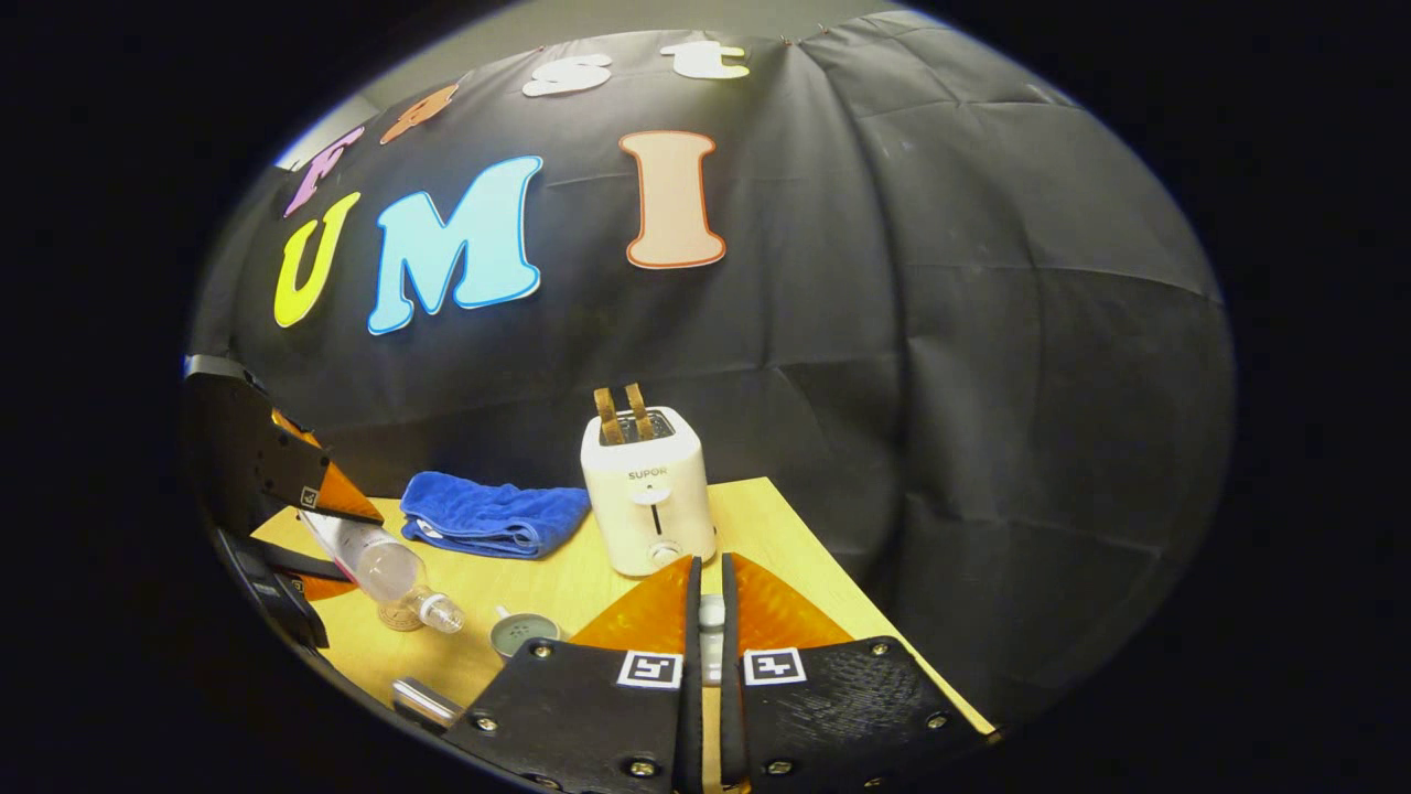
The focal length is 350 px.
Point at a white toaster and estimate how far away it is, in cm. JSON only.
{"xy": [644, 472], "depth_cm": 32.9}
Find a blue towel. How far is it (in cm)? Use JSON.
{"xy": [477, 519], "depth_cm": 42.8}
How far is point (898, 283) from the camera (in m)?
0.45
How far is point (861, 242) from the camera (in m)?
0.48
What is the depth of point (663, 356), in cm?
55.7
